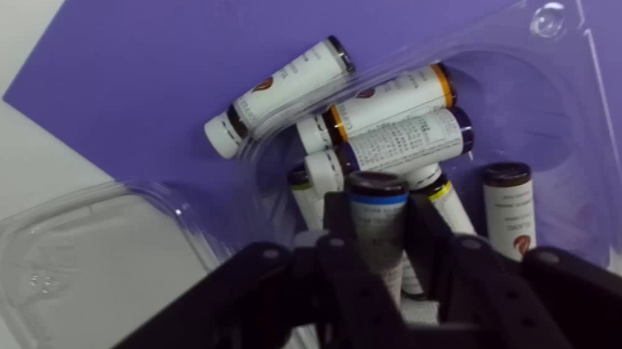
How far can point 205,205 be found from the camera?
0.847ft

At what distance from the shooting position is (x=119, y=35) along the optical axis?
0.228m

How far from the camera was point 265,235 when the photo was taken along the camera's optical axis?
0.262 m

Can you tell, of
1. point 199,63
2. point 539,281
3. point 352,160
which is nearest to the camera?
point 539,281

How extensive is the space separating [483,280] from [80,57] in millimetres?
217

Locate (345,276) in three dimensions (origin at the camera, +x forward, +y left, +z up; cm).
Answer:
(10.4, -0.8, -2.3)

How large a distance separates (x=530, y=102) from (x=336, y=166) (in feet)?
0.386

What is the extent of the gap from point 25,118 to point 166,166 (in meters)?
0.077

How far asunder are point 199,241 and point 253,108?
0.092m

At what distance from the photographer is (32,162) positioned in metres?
0.245

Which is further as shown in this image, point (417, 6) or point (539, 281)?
point (417, 6)

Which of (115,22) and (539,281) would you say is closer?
(539,281)

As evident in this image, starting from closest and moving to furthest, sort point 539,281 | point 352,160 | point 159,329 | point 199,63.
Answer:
point 159,329 < point 539,281 < point 352,160 < point 199,63

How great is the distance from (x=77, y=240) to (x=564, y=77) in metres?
0.284

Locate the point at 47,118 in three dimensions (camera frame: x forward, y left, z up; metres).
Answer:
(0.239, 0.139, 0.030)

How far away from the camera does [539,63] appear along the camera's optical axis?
9.63 inches

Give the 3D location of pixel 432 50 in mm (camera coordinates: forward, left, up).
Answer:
(239, -63, 64)

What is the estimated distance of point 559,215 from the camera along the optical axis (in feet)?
0.897

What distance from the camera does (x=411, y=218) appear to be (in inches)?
6.36

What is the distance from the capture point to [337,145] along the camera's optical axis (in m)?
0.221

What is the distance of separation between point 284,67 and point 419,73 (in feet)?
0.223

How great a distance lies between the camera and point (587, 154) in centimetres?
26.2

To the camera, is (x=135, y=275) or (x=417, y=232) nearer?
(x=417, y=232)
